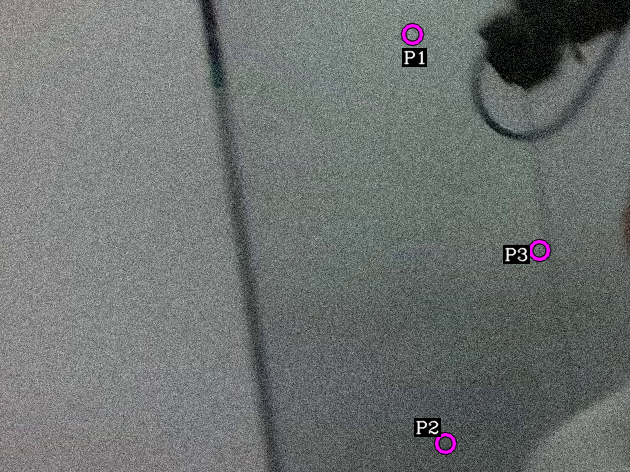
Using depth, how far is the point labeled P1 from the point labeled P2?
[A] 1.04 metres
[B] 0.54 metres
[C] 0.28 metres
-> B
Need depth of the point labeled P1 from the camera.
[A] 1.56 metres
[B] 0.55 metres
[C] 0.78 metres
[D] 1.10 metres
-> A
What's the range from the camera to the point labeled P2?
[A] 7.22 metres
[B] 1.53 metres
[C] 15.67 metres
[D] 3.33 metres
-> B
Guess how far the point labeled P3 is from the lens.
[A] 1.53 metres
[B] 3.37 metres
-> A
